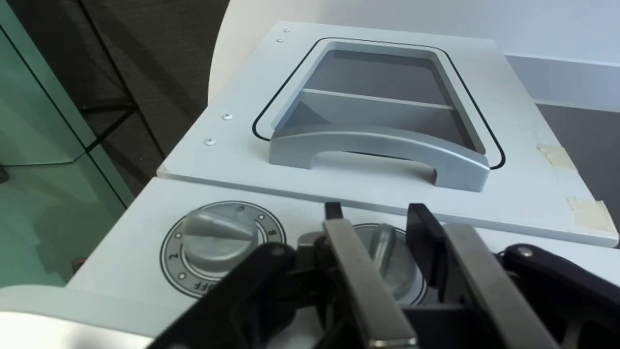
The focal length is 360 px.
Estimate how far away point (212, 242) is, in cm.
15.7
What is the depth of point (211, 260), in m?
0.152
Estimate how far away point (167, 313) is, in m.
0.136
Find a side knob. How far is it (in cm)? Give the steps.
Pixel: (220, 234)
Edge pixels: (182, 241), (258, 238)
Span in pixels = sqrt((258 - 182)^2 + (241 - 238)^2) = 76 px
Physical span ≈ 3.3 cm
Distance from the camera = focal length * physical span / span in pixels = 360 * 3.3 / 76 = 15.6 cm
